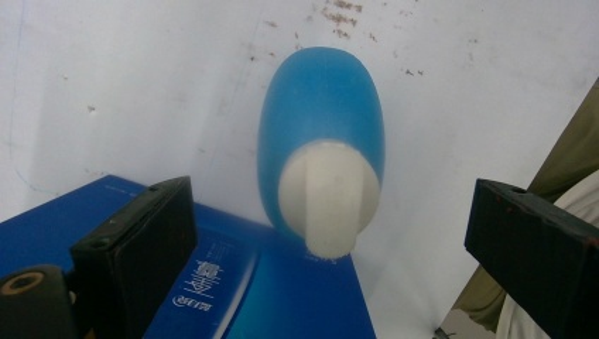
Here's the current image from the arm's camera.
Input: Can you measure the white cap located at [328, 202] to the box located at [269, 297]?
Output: Roughly 14.7 cm
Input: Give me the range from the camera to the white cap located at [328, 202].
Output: Roughly 8.9 cm
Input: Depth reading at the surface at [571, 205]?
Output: Roughly 40.6 cm
